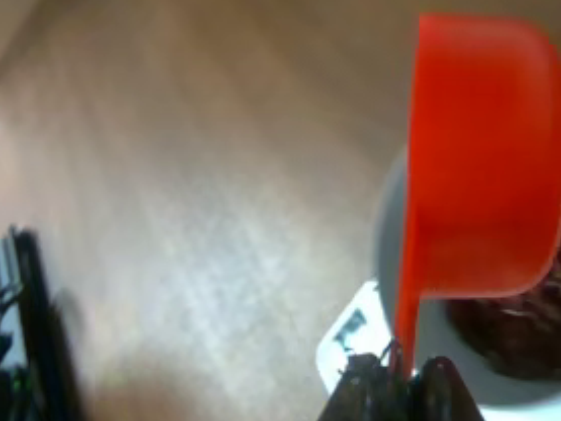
How long would a straight line from the spot at (523, 332) to the scoop at (485, 150) be? No need to be exact. Tell me briefly. I get 17 cm.
When you look at this picture and think about how far things are from the camera, which would you say is nearer, the scoop at (485, 150) or the spot at (367, 49)? Tell me briefly. the scoop at (485, 150)
How far from the spot at (333, 17) is the spot at (367, 49)? No need to be exact. Tell me briefly. 5 cm or so.
which one closer to camera, the spot at (104, 215) or the spot at (333, 17)? Tell me briefly. The spot at (333, 17), by the look of it.
How far back from the spot at (272, 122) is the spot at (75, 320) along the optical axis? No need to be exact. Tell me briefly. The spot at (75, 320) is farther by 12 cm.
Give me the range from the camera to the spot at (523, 332). No need to be exact. Tell me briefly. Roughly 24 cm.
